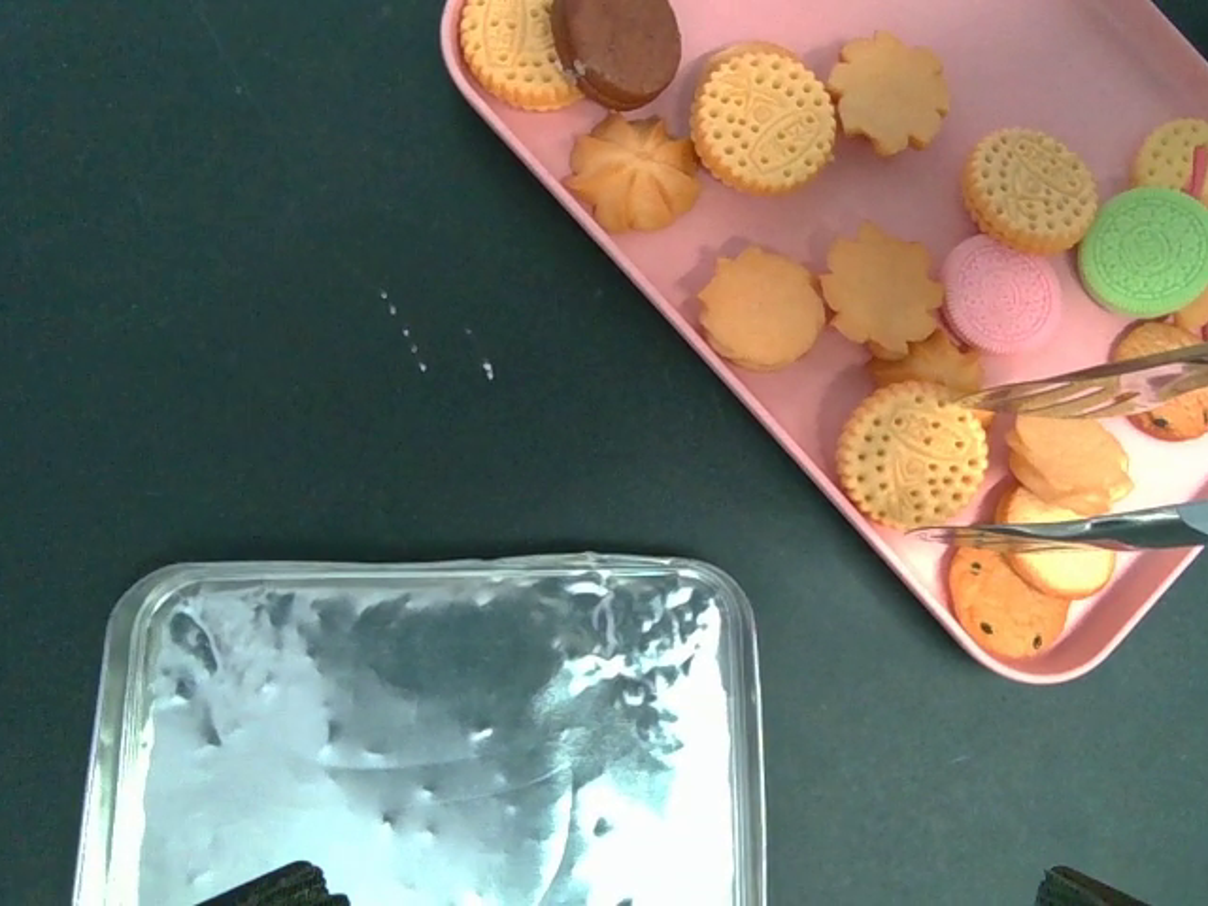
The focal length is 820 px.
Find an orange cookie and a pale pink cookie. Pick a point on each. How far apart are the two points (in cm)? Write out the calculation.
Orange cookie: at (761, 316), depth ≈ 25.8 cm
Pale pink cookie: at (1001, 282), depth ≈ 28.2 cm
Offset across the image ≈ 8.7 cm
Depth offset = 28.2 - 25.8 = 2.4 cm
Distance = sqrt(offset across the image^2 + depth offset^2) = sqrt(8.7^2 + 2.4^2) = 9.0 cm
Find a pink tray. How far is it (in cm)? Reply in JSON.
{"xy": [1084, 70], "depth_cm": 30.4}
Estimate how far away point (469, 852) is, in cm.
23.8
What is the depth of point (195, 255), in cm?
25.6
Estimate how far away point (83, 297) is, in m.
0.25
